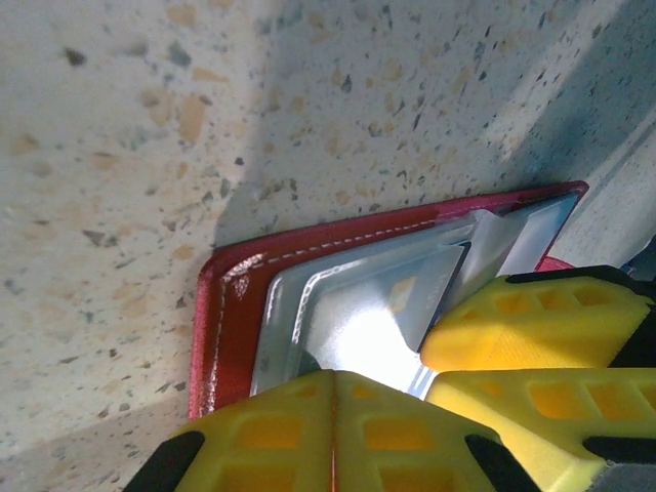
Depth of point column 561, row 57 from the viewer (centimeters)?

9.8 cm.

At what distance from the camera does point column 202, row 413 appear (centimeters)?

7.7 cm.

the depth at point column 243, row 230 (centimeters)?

6.3 cm.

